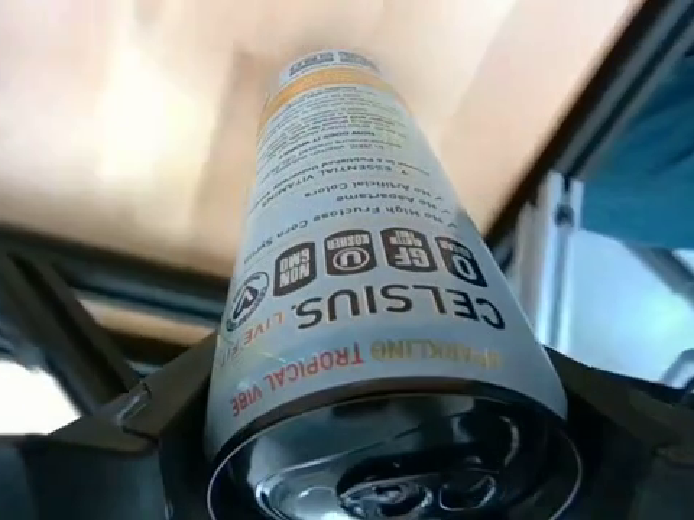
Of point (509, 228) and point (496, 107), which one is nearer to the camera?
point (496, 107)

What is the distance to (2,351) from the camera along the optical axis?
0.21m

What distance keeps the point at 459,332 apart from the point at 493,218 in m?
0.18

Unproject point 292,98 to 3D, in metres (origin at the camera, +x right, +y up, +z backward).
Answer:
(-0.017, 0.049, -0.142)

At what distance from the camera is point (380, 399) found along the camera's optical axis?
0.07 m

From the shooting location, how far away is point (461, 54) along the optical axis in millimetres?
192

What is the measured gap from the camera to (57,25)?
0.530ft

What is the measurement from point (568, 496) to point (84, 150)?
20.4cm

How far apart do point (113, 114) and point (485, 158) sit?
6.44 inches

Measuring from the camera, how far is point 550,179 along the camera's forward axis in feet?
0.74

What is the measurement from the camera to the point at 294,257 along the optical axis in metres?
0.09

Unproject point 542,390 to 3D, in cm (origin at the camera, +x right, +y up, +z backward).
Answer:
(2.9, -2.0, -7.2)

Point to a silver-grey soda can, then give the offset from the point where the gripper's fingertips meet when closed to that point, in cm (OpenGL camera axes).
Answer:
[367, 275], offset (0.3, 1.8, 3.0)

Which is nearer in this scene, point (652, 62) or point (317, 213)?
point (317, 213)

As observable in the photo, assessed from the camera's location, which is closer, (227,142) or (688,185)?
(227,142)

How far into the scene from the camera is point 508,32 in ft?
0.62

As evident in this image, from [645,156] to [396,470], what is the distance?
717 mm

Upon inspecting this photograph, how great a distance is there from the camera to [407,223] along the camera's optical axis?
0.298 feet
